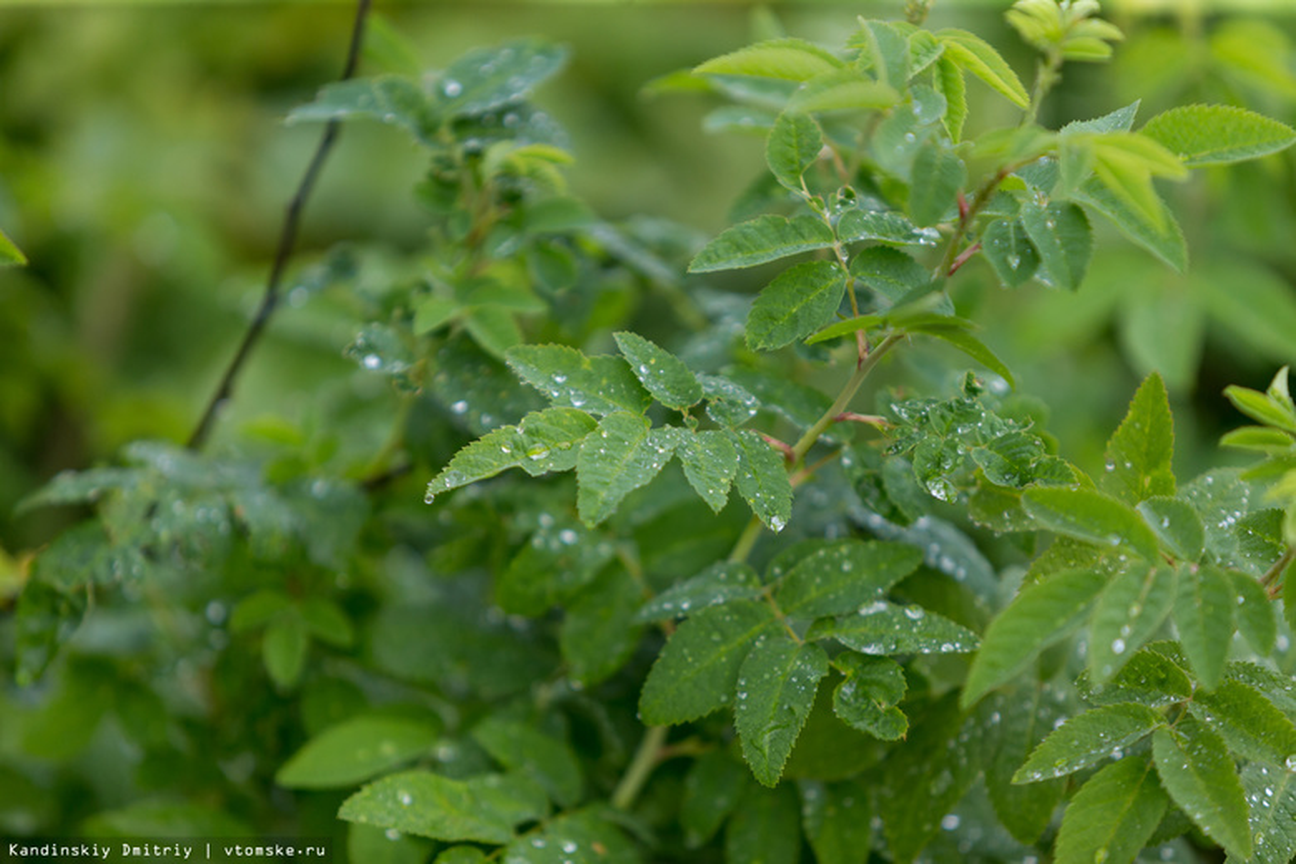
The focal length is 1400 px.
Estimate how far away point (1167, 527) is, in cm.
23.9
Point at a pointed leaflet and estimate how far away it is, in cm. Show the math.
Position in the image: (447, 806)
Edges: (343, 805), (547, 808)
Size in pixels = √((547 - 343)² + (808 - 805)²) = 204 px
Physical size ≈ 4.0 cm
Depth = focal length · physical size / size in pixels = 1400 · 4.0 / 204 = 27.5 cm
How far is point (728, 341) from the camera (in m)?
0.321
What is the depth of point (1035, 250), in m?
0.253
